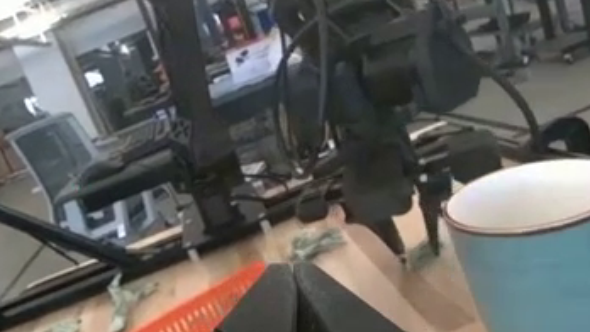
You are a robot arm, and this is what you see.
From the camera's viewpoint, the farther of the point at <475, 224> and the point at <204, 136> is the point at <204, 136>.
The depth of the point at <16, 14> is 379 cm.
The front-to-back separation from the point at <531, 256> back to the point at <580, 17> is 369 cm.
Of the point at <224, 141> and the point at <494, 190>, the shallower in depth is the point at <494, 190>.
